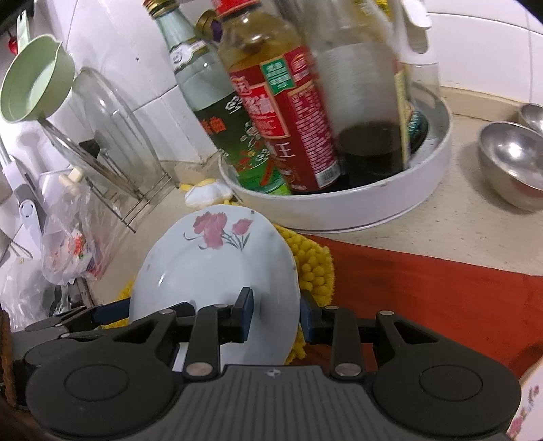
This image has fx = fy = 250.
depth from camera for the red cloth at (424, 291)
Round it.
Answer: The red cloth at (424, 291) sits about 16 centimeters away.
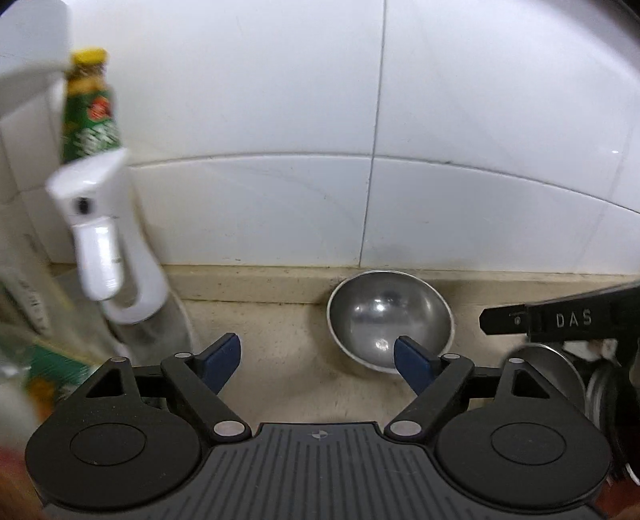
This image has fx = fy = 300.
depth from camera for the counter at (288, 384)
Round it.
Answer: The counter at (288, 384) sits about 26 centimeters away.
